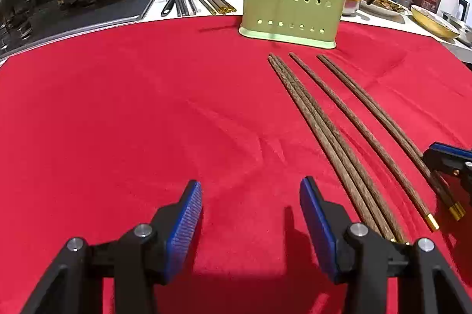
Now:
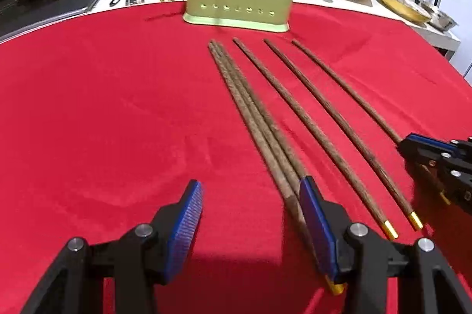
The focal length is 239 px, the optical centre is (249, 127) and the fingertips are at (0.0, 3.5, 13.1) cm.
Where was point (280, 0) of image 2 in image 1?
[330, 19]
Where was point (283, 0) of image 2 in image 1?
[332, 19]
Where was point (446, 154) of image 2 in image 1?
[469, 162]
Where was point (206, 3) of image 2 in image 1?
[263, 19]
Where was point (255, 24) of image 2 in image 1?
[306, 41]
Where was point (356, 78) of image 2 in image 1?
[397, 92]
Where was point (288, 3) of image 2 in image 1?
[336, 22]
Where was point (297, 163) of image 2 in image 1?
[357, 163]
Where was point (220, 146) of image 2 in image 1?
[279, 150]
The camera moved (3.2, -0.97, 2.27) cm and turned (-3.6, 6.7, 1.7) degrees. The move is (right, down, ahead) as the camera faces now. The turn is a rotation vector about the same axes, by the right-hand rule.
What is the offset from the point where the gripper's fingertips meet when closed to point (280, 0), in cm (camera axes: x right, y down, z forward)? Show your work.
In image 1: (330, 19)
Lens distortion: too large to triangulate
Depth by eye ~ 26.1 cm
Right of the camera ~ 3.8 cm
Down from the camera ~ -15.5 cm
Offset = (right, down, depth) - fingertips = (3.8, -15.5, 26.1) - (0.0, 3.5, 13.1) = (3.8, -19.0, 13.0) cm
If I closed now, would that point be between the fingertips? no
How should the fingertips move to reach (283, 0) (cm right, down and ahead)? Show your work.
In image 1: (332, 19)
Lens distortion: too large to triangulate
Depth by eye ~ 26.2 cm
Right of the camera ~ 4.1 cm
Down from the camera ~ -15.5 cm
Offset = (right, down, depth) - fingertips = (4.1, -15.5, 26.2) - (0.0, 3.5, 13.1) = (4.1, -19.0, 13.1) cm
If I closed now, would that point be between the fingertips? no
